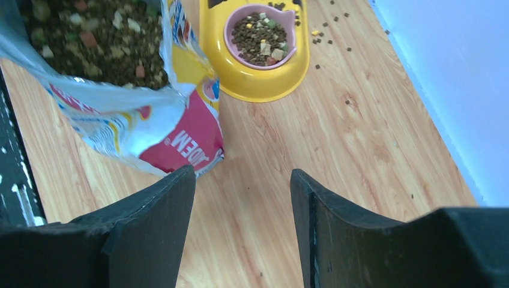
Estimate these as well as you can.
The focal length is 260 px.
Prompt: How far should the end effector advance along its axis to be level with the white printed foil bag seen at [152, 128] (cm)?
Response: 7.2 centimeters

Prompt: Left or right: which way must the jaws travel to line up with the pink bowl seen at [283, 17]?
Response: right

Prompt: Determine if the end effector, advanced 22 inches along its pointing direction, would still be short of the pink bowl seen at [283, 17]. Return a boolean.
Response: false

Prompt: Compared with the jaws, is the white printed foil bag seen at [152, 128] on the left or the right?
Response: left

